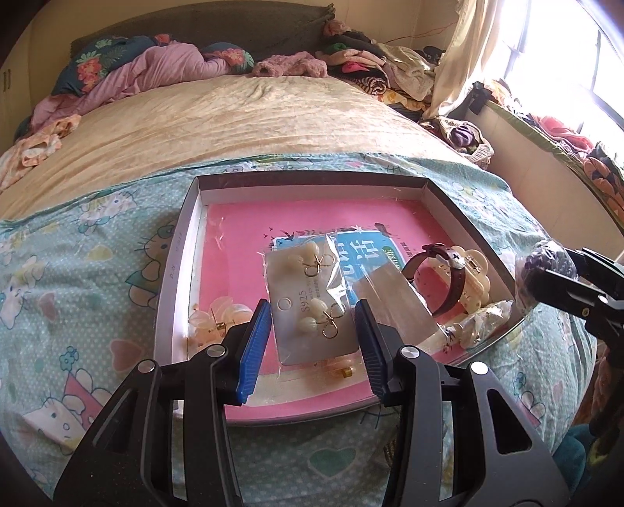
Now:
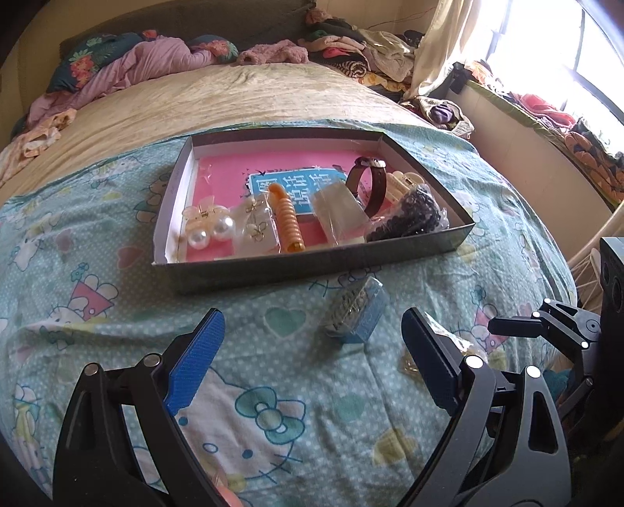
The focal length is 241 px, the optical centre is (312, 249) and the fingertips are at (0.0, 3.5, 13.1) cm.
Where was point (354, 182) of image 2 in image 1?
[413, 266]
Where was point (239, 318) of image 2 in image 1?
[280, 467]
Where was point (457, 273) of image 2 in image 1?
[504, 365]
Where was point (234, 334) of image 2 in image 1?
[274, 477]
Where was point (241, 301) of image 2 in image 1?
[282, 449]
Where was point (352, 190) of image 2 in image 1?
[410, 277]
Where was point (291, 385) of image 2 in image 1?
out of view
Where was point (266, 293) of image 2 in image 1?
[311, 436]
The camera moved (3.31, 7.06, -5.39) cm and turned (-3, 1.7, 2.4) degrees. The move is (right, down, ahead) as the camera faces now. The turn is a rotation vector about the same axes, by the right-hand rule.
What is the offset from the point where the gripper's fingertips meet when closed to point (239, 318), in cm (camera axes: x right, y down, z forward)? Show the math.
Match in image 1: (280, 467)
Lens distortion: too large to triangulate
Depth ≈ 15.3 cm
Right of the camera ≈ -4.9 cm
Down from the camera ≈ 4.7 cm
Offset = (right, down, depth) − fingertips = (-4.9, 4.7, 15.3) − (0.0, 3.5, 13.1) = (-4.9, 1.2, 2.2) cm
Between the fingers? no
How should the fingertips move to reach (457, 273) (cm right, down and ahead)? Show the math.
Match in image 1: (504, 365)
Lens distortion: too large to triangulate
Depth ≈ 22.3 cm
Right of the camera ≈ 15.5 cm
Down from the camera ≈ 2.6 cm
Offset = (right, down, depth) − fingertips = (15.5, 2.6, 22.3) − (0.0, 3.5, 13.1) = (15.5, -0.9, 9.2) cm
Between the fingers? no
